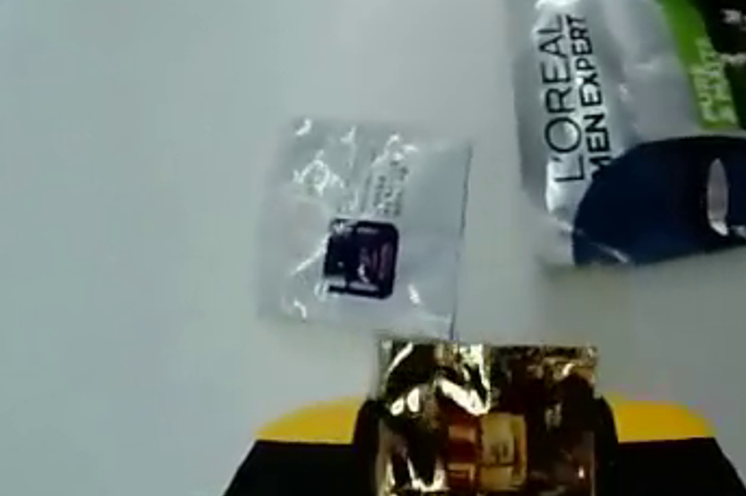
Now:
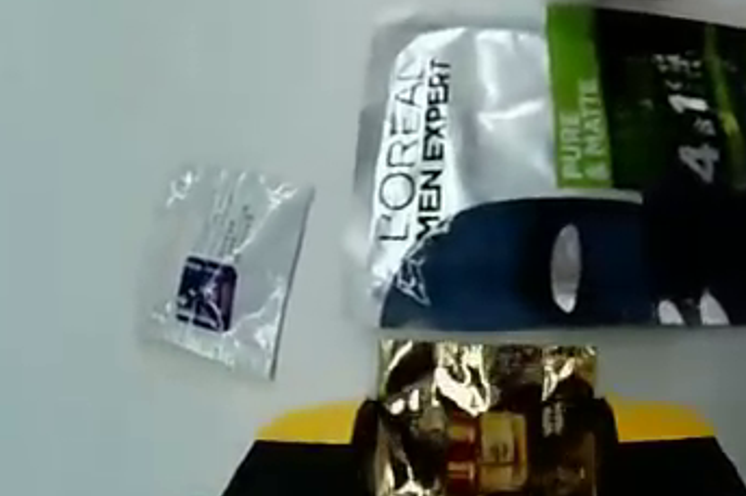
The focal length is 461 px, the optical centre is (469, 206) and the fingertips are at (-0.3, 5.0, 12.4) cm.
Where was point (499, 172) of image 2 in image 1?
[652, 115]
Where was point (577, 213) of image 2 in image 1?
[720, 150]
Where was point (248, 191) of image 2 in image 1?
[397, 145]
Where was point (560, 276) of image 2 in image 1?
[714, 204]
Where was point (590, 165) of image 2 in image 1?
[721, 109]
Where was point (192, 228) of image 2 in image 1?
[329, 189]
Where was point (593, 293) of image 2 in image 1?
[736, 219]
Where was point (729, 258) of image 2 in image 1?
out of view
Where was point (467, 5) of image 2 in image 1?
out of view
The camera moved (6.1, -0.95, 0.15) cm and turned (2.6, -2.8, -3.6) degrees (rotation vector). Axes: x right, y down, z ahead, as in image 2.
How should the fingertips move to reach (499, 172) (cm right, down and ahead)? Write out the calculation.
Same point in image 1: (652, 115)
Lens distortion: small
Corrected for the turn = (652, 115) rotated by (-2.6, 2.8, 3.6) degrees = (682, 147)
Shift in x = 682 − 499 = 183 px
Pixels from centre = 682 − 469 = 213 px
Depth = (focal length × move right − pixels from centre × move ahead) ÷ shift = (461 × 6.1 − 213 × 0.15) ÷ 183 = (2812.1 − 31.95) ÷ 183 = 2780.15 ÷ 183 = 15.2 cm
Right of the camera = (x − centre x) × depth ÷ focal length = (499 − 469) × 15.2 ÷ 461 = 1.0 cm
Down from the camera = (y − centre y) × depth ÷ focal length = (172 − 206) × 15.2 ÷ 461 = -1.1 cm
From the fingertips = (right, down, depth) − fingertips = (1.0, -1.1, 15.2) − (-0.3, 5.0, 12.4) = (1.3, -6.1, 2.8) cm
Would the fingertips close on that exact spot? no
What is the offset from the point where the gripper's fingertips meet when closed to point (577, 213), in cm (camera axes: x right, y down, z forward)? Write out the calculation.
Same point in image 1: (720, 150)
Lens distortion: too large to triangulate
Depth by eye ≈ 13.6 cm
Right of the camera = (x − centre x) × depth ÷ focal length = (577 − 469) × 13.6 ÷ 461 = 3.2 cm
Down from the camera = (y − centre y) × depth ÷ focal length = (213 − 206) × 13.6 ÷ 461 = 0.2 cm
From the fingertips = (right, down, depth) − fingertips = (3.2, 0.2, 13.6) − (-0.3, 5.0, 12.4) = (3.5, -4.8, 1.2) cm
Would the fingertips close on that exact spot? no
